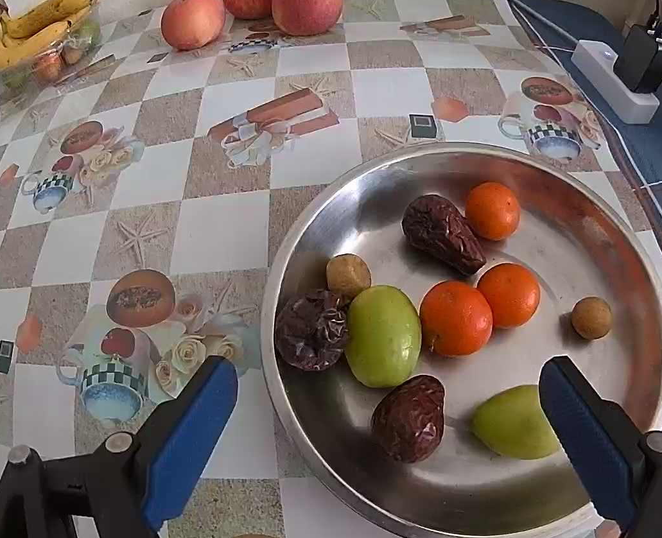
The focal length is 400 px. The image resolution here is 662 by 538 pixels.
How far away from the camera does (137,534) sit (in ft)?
0.159

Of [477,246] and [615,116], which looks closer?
[477,246]

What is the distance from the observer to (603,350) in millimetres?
189

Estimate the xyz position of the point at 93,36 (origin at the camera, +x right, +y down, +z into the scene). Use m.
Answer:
(-0.330, -0.297, 0.387)

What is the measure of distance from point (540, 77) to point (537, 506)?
34.3 centimetres

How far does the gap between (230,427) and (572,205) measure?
242mm

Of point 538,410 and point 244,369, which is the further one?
point 244,369

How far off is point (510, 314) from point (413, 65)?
23.5 centimetres

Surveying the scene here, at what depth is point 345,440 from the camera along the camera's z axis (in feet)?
0.574

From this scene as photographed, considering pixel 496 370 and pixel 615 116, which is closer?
pixel 496 370

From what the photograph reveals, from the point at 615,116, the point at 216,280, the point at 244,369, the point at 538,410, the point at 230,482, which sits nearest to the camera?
the point at 538,410

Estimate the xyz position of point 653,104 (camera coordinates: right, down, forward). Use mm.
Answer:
(310, -160, 264)

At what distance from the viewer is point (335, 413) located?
0.185 meters

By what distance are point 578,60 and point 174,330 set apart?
456 millimetres

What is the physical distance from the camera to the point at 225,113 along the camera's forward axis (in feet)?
0.967

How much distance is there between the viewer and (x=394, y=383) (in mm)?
177

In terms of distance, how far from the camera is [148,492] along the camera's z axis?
0.062 metres

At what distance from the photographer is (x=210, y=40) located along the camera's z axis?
360 millimetres

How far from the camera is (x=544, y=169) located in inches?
8.62

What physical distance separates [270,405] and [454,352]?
97 mm

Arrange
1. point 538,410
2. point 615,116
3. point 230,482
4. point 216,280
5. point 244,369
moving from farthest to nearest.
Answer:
1. point 615,116
2. point 216,280
3. point 244,369
4. point 230,482
5. point 538,410

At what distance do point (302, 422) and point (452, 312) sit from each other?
85mm

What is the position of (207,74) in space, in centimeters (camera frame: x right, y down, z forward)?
(-12.0, -17.5, 32.0)
